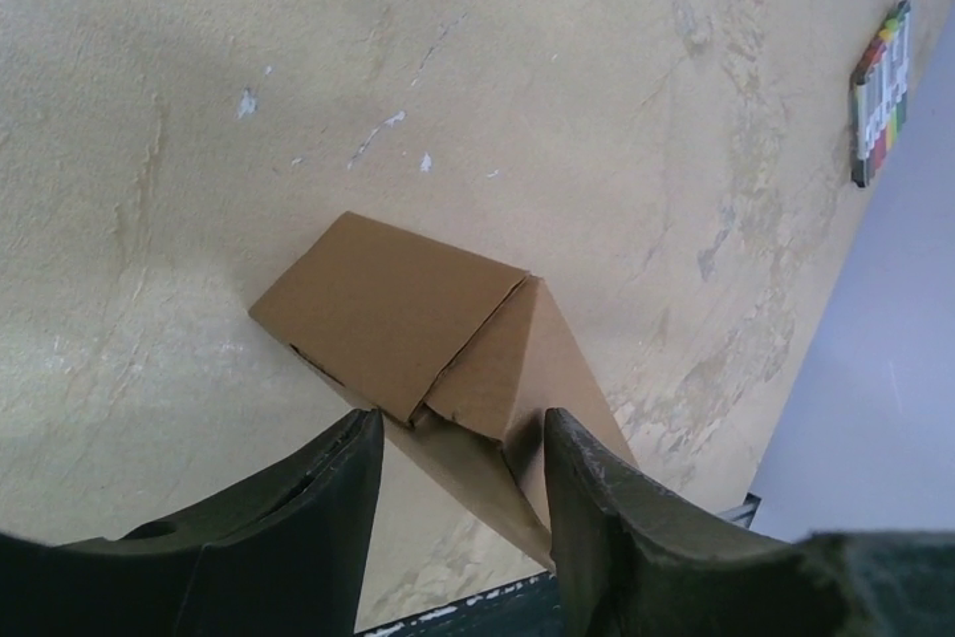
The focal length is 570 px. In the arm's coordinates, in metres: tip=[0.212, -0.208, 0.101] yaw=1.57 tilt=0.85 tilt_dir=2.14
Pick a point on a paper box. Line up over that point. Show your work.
Paper box: pixel (426, 325)
Going straight down, the gripper lands at: (461, 420)
Error right in the picture ≈ 0.003 m
Error up in the picture ≈ 0.020 m
Picture right, in the arm's axes = (cos(yaw), sin(yaw)) = (cos(1.57), sin(1.57)) = (0.001, 1.000)
Picture up, in the arm's axes = (-sin(yaw), cos(yaw)) = (-1.000, 0.001)
Move = error right × picture right + error up × picture up = 0.003 × (0.001, 1.000) + 0.020 × (-1.000, 0.001) = (-0.020, 0.003) m
Goal = tip + move = (0.212, -0.208) + (-0.020, 0.003) = (0.192, -0.205) m
Distance to move = √((-0.020)² + 0.003²) = 0.02022 m
Lined up already (within 0.02 m)? 0.02022 ≥ 0.02, so no
